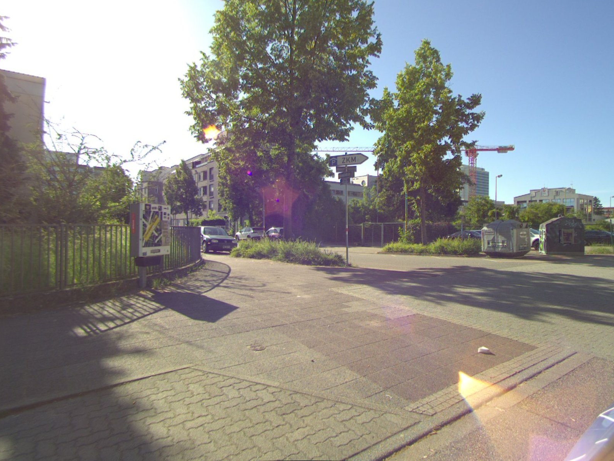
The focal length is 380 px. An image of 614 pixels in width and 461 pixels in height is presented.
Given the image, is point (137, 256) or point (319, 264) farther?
point (319, 264)

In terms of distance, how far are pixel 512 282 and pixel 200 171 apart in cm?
7220

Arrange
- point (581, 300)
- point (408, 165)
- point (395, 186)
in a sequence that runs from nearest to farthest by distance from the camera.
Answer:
point (581, 300), point (408, 165), point (395, 186)

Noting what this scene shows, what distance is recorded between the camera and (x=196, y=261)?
466 inches

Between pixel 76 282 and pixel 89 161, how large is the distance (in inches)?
189

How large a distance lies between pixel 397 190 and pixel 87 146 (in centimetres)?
4448

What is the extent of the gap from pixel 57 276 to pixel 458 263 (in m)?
11.8

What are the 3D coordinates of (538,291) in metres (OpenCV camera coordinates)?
(4.88, 1.23, 8.07)

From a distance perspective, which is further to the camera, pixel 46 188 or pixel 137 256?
pixel 46 188

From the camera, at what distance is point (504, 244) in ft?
54.2

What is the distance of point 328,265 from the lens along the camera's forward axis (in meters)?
12.5

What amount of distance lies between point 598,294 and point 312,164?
106ft

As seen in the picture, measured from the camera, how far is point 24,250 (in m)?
6.82

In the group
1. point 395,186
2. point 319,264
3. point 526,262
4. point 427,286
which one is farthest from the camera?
point 395,186

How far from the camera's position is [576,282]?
936 centimetres

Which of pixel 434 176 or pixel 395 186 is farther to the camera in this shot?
pixel 395 186

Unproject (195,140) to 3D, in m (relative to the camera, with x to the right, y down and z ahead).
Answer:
(-4.36, -3.41, 14.89)

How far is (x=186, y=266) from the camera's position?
10.1 m

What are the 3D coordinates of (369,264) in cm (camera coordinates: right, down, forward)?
(220, 115, 1344)

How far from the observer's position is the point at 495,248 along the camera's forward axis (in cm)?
1688

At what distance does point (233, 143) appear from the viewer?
15.8 m

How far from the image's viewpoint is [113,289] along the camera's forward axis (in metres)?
7.08

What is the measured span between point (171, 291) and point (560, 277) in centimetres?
948
